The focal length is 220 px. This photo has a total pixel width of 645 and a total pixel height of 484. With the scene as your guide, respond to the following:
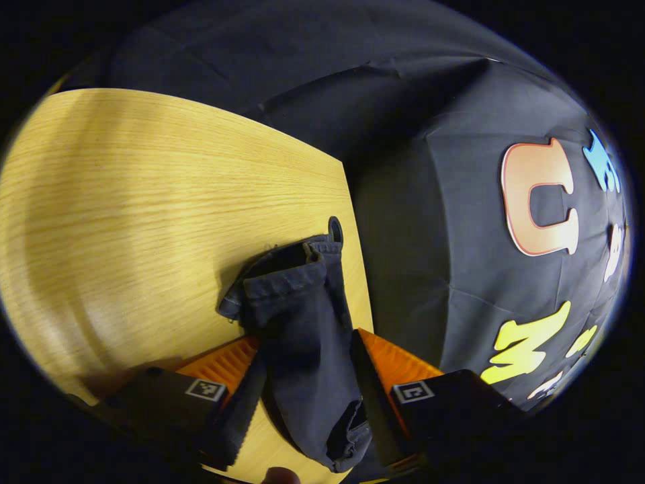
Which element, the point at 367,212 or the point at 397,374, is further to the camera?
the point at 367,212

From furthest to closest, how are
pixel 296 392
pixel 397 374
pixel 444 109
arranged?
pixel 444 109
pixel 296 392
pixel 397 374

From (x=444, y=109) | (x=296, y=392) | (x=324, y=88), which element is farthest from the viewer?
(x=324, y=88)

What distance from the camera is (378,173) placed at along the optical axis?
397 mm

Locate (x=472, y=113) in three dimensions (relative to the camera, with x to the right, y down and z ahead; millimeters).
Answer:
(302, -293, 274)

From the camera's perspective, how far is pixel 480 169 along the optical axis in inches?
12.31

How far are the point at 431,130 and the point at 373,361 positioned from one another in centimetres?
43.0

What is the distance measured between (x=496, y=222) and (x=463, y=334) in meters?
0.295

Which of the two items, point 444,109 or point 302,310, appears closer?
point 302,310

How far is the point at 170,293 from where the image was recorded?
3.28 inches

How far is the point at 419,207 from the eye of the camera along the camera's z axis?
376 mm

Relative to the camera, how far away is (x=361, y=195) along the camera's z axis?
426 mm

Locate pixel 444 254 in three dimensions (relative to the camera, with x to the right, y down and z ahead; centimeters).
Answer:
(24.0, 2.7, 37.4)

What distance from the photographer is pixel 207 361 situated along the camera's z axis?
0.080 m

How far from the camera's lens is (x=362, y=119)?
1.255 ft

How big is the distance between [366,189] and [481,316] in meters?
0.415

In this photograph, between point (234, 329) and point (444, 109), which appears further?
point (444, 109)

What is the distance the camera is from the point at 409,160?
0.359 meters

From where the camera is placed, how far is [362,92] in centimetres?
34.9

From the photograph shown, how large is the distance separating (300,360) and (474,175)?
0.436m

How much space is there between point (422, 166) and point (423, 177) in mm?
25

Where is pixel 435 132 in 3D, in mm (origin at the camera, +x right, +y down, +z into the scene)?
(218, -240, 321)
